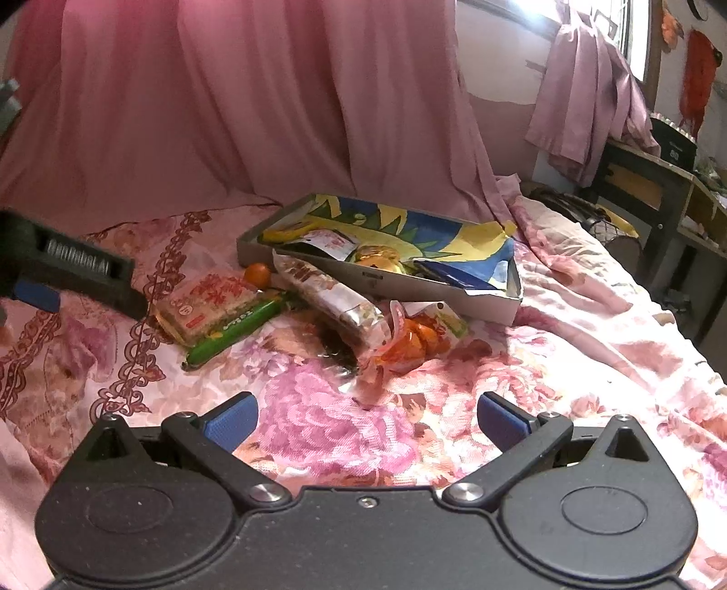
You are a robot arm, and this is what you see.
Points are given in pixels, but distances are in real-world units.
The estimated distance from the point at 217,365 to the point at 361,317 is 14 cm.
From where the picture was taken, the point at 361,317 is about 31 cm away.
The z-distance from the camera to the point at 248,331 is 33 cm.
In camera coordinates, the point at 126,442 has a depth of 6 cm.
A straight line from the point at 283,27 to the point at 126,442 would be 69 cm long.
